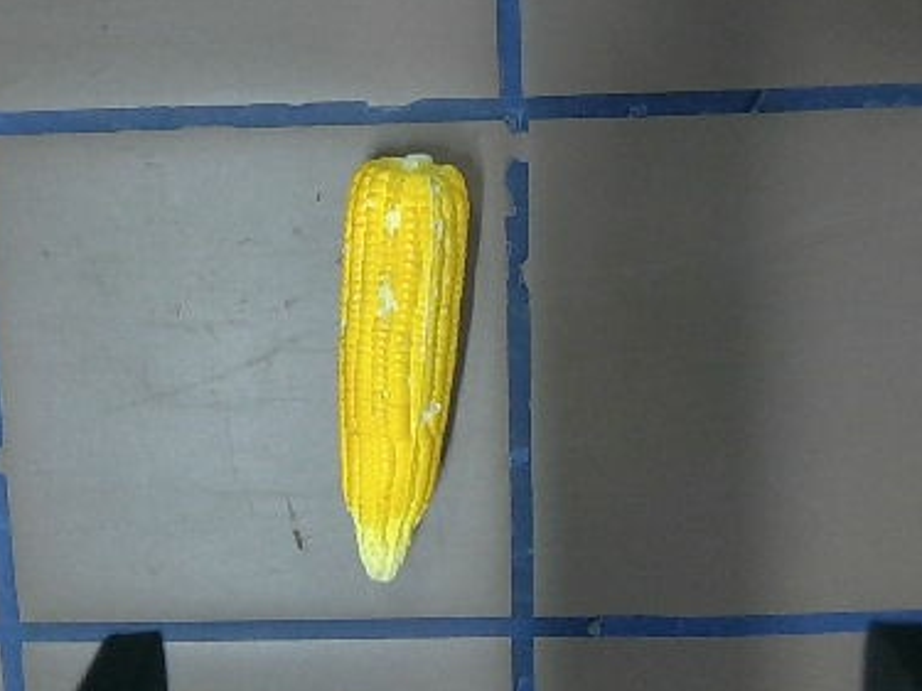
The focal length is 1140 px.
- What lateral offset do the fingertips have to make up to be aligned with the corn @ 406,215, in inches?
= 0.7 to the left
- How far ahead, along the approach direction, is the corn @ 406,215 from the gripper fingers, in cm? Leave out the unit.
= 28.9
